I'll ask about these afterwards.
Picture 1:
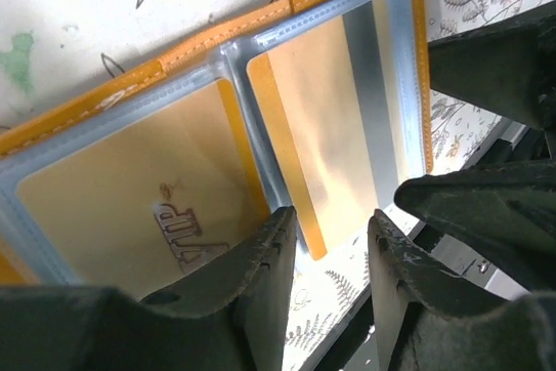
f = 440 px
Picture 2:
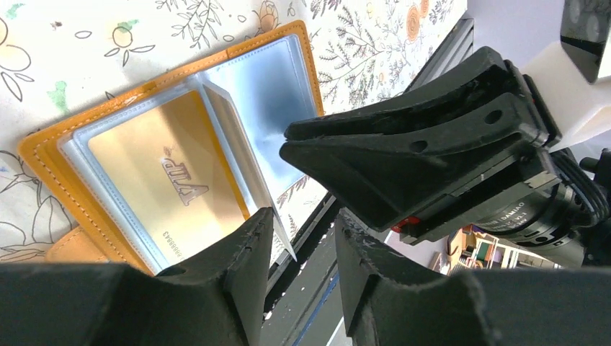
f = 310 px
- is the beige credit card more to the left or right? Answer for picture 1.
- left
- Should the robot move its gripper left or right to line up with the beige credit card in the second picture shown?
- left
